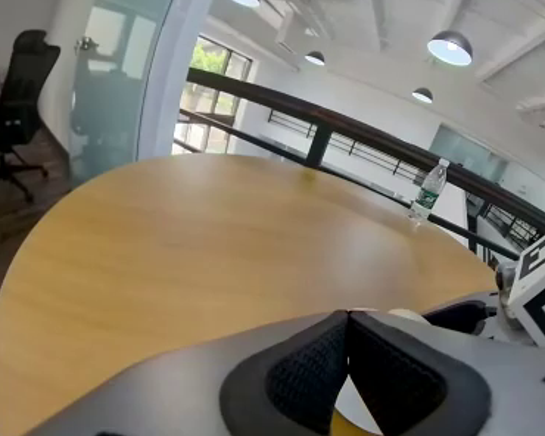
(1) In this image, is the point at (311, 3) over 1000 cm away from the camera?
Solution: Nope
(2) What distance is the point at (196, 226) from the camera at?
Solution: ~37.2 cm
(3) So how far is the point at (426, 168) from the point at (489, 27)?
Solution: ~470.0 cm
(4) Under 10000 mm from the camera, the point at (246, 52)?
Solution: Yep
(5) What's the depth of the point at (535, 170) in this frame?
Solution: ~329.7 cm
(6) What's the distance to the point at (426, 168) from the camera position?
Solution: ~67.1 cm
